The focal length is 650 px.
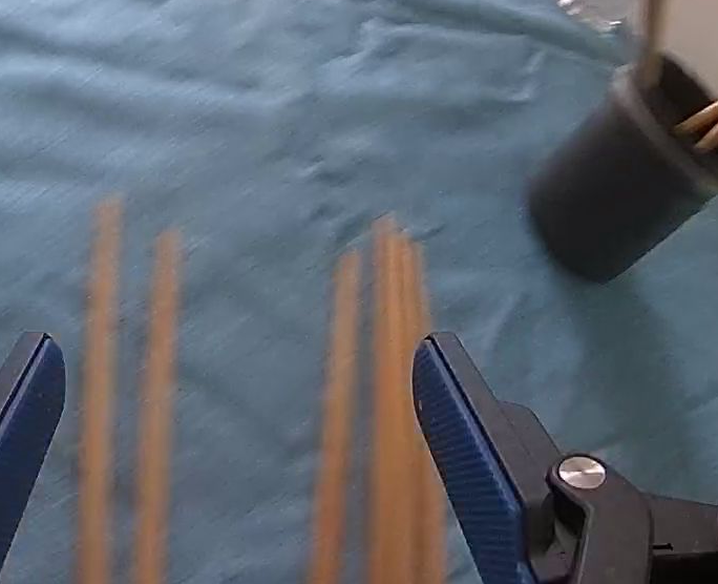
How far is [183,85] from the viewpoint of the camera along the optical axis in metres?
0.267

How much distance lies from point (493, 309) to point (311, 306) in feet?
0.297

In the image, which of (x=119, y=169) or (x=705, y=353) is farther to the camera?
(x=705, y=353)

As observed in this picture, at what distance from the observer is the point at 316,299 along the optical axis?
246 millimetres

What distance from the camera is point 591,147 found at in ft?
0.961

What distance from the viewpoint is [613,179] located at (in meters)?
0.285

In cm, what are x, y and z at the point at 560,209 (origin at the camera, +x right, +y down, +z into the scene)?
(10.2, -3.8, 31.4)

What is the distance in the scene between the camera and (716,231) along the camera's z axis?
43.9 centimetres

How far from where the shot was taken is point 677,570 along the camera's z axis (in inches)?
3.00

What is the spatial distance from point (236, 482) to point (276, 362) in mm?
47

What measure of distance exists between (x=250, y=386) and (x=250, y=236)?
6.1 centimetres

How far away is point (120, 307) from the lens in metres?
0.207

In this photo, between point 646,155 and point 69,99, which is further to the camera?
point 646,155

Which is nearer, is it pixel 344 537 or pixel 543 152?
pixel 344 537

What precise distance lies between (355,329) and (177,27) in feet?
0.552

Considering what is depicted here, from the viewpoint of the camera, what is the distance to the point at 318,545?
20.0cm

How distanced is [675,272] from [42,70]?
0.375 m

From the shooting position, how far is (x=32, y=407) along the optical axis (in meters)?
0.094

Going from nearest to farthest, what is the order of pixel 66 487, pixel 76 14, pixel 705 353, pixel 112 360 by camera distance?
pixel 66 487
pixel 112 360
pixel 76 14
pixel 705 353

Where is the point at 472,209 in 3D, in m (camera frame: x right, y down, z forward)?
(0.057, -0.039, 0.315)

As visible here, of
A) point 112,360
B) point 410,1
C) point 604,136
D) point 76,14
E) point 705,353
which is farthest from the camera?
point 410,1

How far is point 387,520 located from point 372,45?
254mm

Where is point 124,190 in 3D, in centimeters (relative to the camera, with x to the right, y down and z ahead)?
(-8.7, -3.7, 22.8)
